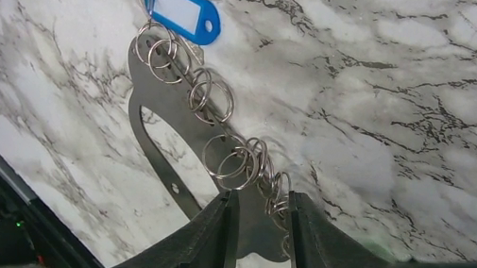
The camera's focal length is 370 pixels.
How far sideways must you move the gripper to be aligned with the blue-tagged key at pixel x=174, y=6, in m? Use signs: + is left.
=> 0.045
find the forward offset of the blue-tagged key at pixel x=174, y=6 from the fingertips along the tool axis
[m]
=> 0.093
